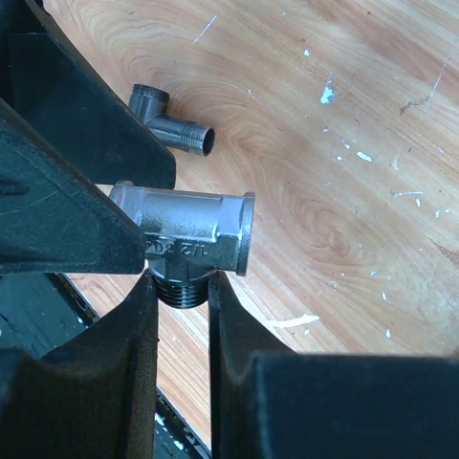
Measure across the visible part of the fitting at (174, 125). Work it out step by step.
True size: about 6.5 cm
Endpoints: (132, 93), (209, 152)
Size in pixels = sqrt((209 - 132)^2 + (152 - 93)^2) = 97 px
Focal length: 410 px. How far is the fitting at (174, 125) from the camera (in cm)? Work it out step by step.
Distance = focal length * true size / size in pixels = 410 * 6.5 / 97 = 27.5 cm
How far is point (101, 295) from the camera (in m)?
0.317
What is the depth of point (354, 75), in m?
0.230
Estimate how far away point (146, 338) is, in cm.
9.1
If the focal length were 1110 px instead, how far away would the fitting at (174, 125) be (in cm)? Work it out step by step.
Distance = focal length * true size / size in pixels = 1110 * 6.5 / 97 = 74.4 cm
